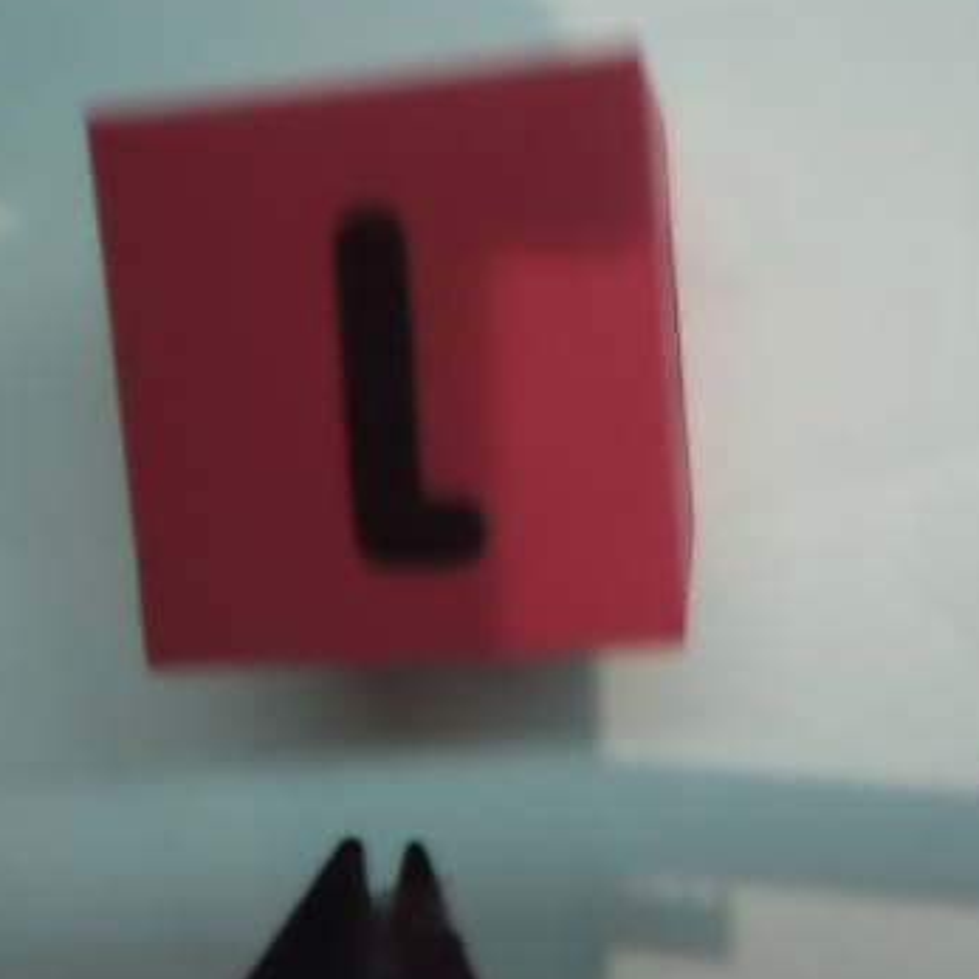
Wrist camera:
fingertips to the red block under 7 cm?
Yes.

